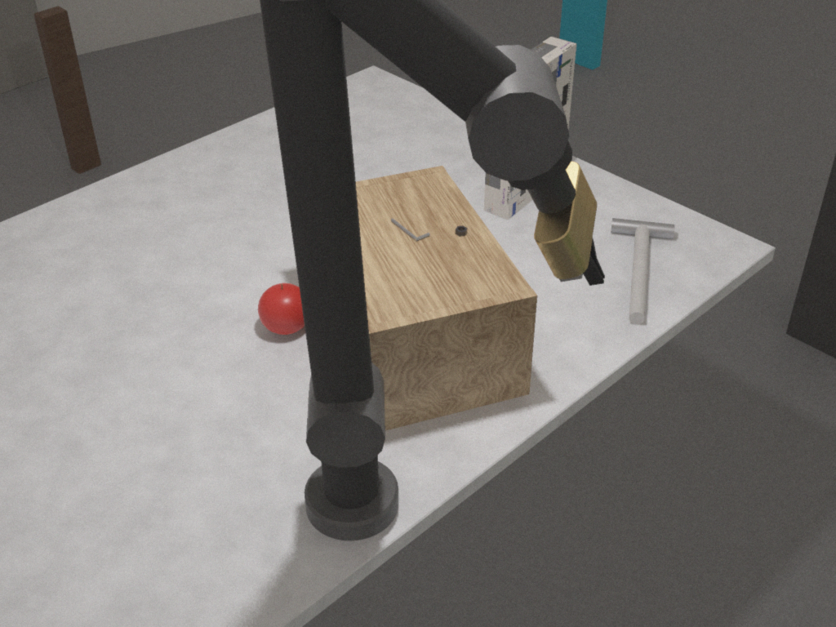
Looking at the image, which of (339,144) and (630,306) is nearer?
(339,144)

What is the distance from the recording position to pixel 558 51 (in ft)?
6.078

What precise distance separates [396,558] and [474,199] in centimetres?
84.0

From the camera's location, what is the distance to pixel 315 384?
1.222 m

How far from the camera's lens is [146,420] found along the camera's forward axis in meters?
1.513

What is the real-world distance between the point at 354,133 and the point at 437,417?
86.5 centimetres

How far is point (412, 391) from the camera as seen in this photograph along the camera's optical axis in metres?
1.465

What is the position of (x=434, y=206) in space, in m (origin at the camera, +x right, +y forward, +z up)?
(0.026, 1.615, 0.165)

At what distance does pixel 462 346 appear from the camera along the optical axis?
1446 millimetres

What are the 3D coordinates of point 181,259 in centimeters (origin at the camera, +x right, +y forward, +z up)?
(-41.4, 182.8, 9.5)

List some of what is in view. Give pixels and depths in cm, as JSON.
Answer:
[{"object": "hammer", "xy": [640, 258], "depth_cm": 177.9}]

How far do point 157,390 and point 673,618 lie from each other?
1.226 meters

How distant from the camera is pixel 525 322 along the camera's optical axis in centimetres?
145.9

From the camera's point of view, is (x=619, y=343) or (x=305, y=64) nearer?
(x=305, y=64)

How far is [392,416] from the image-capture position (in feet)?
4.860

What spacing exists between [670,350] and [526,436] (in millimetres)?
1471

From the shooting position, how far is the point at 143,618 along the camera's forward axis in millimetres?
1248

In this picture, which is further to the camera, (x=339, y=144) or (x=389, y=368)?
(x=389, y=368)
